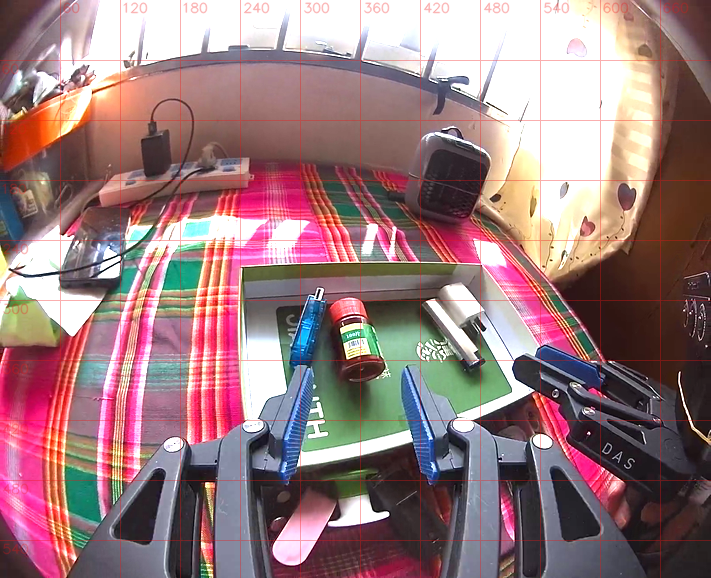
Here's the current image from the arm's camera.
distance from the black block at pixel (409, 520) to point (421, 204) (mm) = 383
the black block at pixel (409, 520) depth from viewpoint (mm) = 112
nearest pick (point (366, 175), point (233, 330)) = point (233, 330)
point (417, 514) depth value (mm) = 115
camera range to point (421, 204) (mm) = 380
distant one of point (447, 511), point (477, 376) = point (477, 376)
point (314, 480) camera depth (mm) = 125
